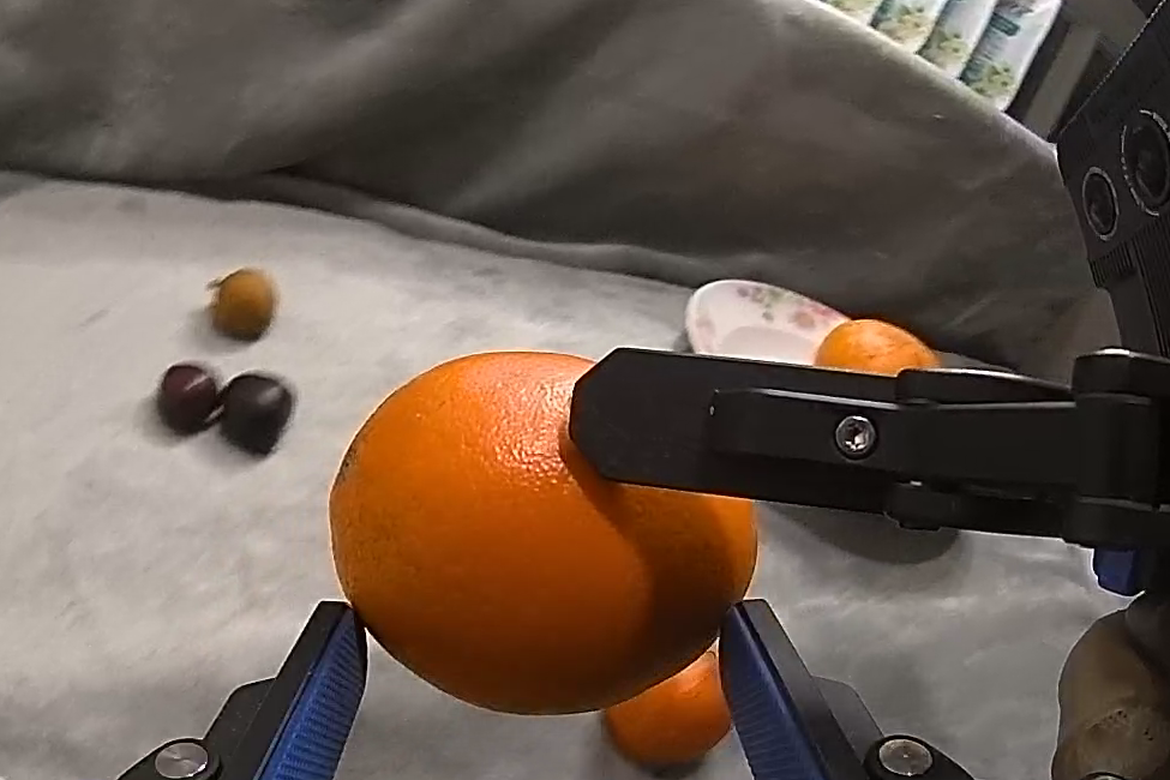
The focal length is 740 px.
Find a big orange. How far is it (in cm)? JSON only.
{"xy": [534, 586], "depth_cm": 10.3}
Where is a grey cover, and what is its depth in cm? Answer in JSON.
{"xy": [388, 6], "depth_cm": 30.3}
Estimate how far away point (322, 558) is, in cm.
21.6
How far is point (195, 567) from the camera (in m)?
0.20
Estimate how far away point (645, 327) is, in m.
0.38
